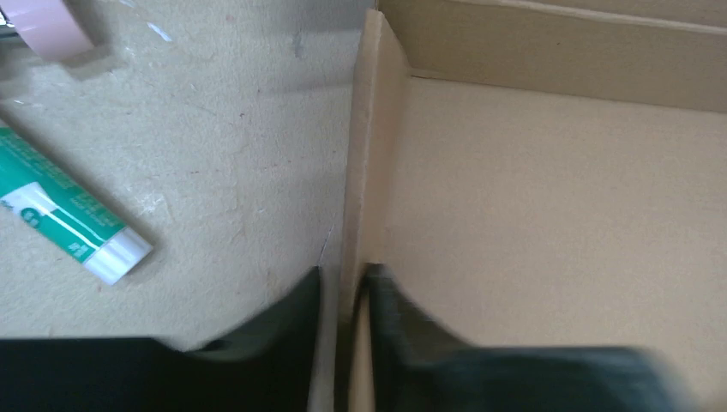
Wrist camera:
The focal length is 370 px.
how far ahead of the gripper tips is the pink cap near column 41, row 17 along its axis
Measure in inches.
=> 1.5 inches
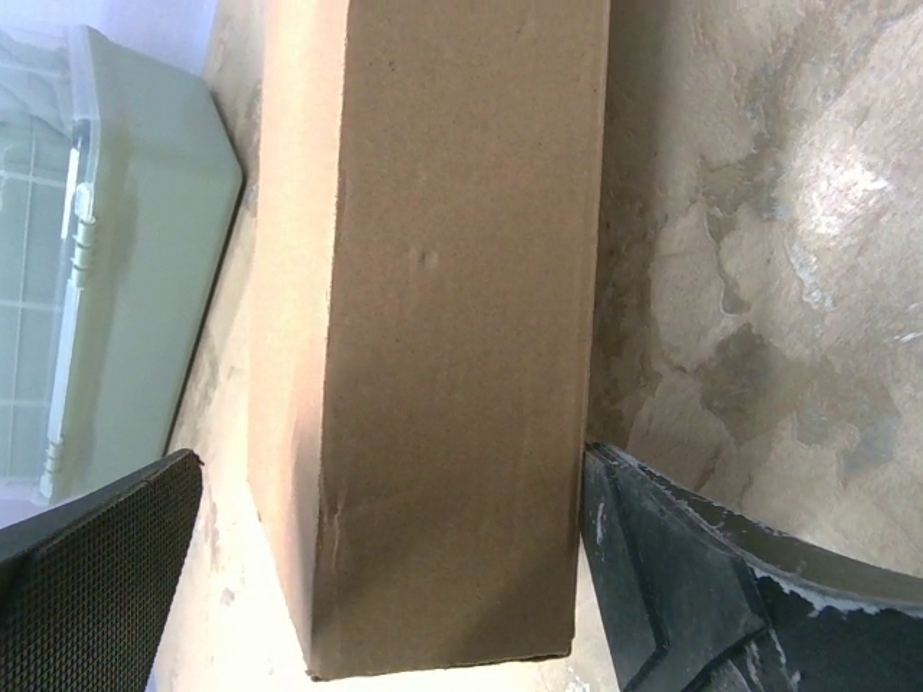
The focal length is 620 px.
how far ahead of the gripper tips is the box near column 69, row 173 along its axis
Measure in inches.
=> 11.4 inches
